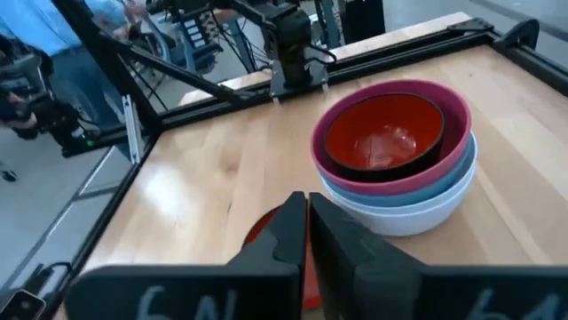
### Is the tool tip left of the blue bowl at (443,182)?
Yes

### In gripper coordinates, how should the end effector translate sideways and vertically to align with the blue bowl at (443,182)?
Right 123 mm, down 46 mm

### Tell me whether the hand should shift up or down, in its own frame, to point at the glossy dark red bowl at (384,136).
Down

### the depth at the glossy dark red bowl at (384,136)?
328 mm

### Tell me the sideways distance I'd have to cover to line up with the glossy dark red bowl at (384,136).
Right 106 mm

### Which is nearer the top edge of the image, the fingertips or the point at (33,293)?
The fingertips

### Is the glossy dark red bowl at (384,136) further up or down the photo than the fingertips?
Up

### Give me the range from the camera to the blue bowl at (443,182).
237 mm

